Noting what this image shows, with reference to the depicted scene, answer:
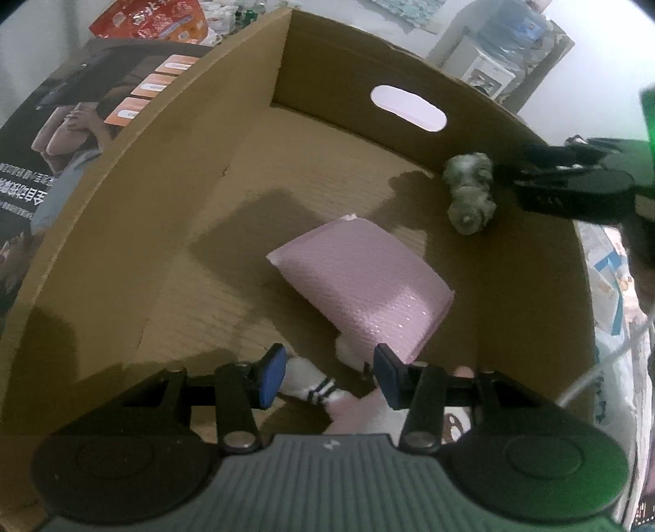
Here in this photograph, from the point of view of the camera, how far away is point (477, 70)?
1163 millimetres

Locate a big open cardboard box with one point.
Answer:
[134,228]

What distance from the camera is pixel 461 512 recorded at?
3.8 cm

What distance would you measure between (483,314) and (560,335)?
0.088 meters

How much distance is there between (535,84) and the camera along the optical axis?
1189mm

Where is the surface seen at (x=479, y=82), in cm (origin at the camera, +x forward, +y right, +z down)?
(123.0, 79.6, -106.5)

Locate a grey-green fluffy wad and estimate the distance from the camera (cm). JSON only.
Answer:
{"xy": [470, 192], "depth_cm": 25.0}

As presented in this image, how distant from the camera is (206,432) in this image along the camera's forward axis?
150 millimetres

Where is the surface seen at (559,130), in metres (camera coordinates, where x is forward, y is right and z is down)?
(1.524, 1.651, -1.086)

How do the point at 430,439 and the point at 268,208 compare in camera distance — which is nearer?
the point at 430,439

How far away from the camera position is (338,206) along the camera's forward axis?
250 mm

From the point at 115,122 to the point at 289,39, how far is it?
229 mm

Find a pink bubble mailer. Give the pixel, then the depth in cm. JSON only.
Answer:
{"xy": [364, 282], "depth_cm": 17.0}

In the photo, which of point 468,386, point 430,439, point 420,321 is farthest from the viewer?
point 420,321

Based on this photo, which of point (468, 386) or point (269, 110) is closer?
point (468, 386)

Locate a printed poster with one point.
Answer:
(62, 134)

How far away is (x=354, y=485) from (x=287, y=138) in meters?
0.277

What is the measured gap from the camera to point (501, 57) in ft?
3.551

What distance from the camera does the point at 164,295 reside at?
18.3cm

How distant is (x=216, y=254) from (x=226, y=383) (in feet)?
0.449

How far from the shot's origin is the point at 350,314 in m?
0.160
